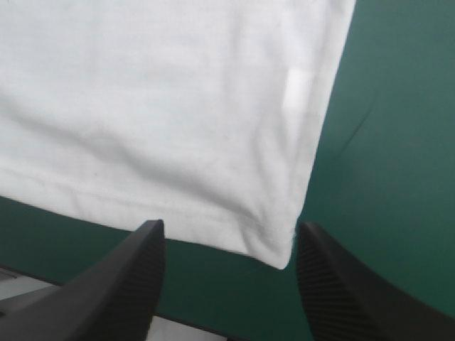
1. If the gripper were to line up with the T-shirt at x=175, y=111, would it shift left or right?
From what I can see, left.
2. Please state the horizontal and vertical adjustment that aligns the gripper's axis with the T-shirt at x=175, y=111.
Shift 2.9 centimeters left and 2.7 centimeters up.
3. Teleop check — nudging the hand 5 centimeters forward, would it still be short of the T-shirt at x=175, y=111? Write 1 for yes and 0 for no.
1
